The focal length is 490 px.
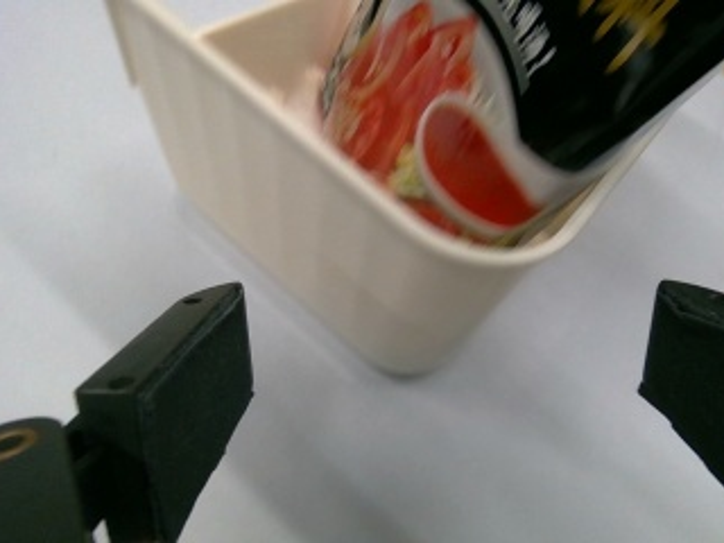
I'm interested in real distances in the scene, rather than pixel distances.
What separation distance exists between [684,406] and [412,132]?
0.095 meters

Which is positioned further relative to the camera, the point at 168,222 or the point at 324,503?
the point at 168,222

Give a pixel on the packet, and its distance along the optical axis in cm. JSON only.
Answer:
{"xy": [514, 102], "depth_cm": 10.6}

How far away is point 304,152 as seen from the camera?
0.105m

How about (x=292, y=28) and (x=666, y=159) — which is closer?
(x=292, y=28)

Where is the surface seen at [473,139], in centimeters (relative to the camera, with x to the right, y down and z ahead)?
(2.7, -3.2, 11.6)

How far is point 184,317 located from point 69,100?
18.6 cm

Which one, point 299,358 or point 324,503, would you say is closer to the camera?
point 324,503

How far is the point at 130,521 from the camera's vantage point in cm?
6.7

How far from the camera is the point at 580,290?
21.4 centimetres

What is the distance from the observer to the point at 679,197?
258 millimetres

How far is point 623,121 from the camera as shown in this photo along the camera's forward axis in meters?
0.086

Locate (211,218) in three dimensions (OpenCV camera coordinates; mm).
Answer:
(-56, -20, 190)

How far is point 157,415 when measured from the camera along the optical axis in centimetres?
6.5

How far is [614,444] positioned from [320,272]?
0.130 meters

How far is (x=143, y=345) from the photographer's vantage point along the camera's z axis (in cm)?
7.5

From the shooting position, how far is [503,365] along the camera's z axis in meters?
0.188

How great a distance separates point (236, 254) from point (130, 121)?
0.082 meters
